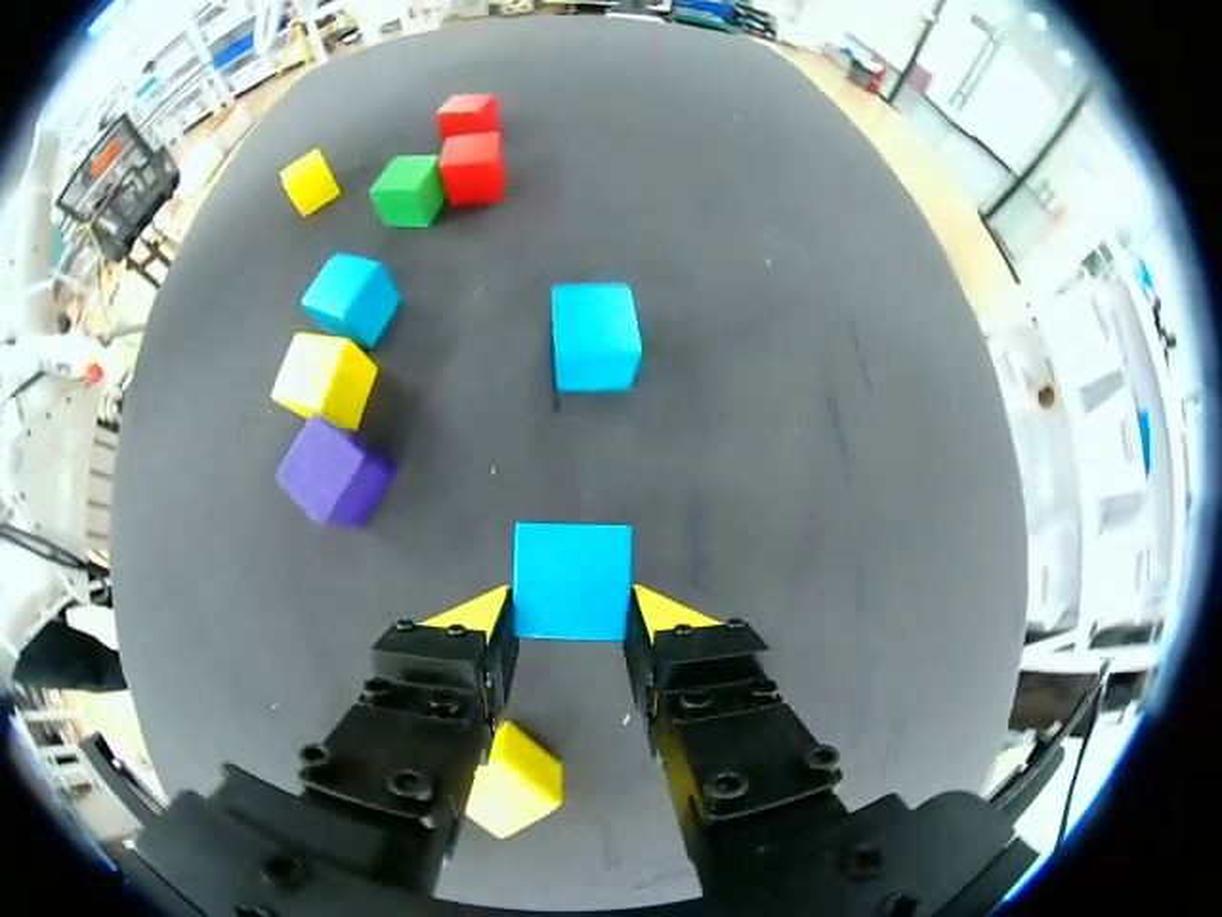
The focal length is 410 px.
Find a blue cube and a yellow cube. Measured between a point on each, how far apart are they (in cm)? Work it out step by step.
Blue cube: pixel (569, 564), depth ≈ 9.8 cm
Yellow cube: pixel (329, 373), depth ≈ 12.8 cm
Difference across the image ≈ 10.8 cm
Depth difference = 12.8 - 9.8 = 3.0 cm
Total distance = sqrt(difference across the image^2 + depth difference^2) = sqrt(10.8^2 + 3.0^2) = 11.2 cm
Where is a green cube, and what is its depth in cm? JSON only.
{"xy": [409, 195], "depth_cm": 16.0}
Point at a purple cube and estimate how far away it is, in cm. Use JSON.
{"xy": [333, 476], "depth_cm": 11.8}
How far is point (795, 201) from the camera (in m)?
0.205
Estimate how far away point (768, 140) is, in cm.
22.4
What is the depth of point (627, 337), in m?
0.137
